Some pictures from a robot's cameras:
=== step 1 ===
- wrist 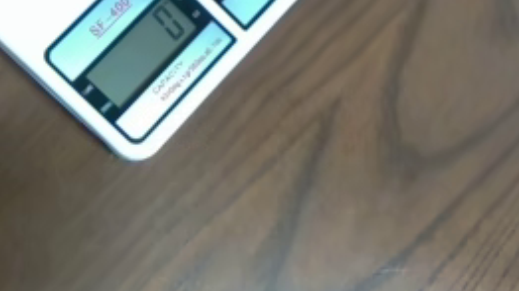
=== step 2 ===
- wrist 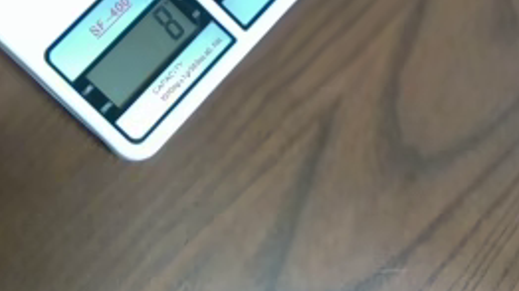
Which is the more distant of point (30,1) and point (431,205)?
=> point (431,205)
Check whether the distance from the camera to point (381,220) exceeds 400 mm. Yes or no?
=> No.
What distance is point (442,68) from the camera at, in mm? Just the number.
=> 337
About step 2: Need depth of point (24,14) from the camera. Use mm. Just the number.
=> 261
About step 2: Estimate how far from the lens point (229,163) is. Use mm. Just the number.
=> 294
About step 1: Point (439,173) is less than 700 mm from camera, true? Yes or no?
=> Yes.
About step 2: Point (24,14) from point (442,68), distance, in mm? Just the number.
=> 201
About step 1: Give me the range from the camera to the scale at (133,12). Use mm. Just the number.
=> 277
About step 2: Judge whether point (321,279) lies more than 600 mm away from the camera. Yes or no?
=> No.
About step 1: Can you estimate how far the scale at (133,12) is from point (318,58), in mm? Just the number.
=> 93
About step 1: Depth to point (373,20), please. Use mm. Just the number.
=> 332
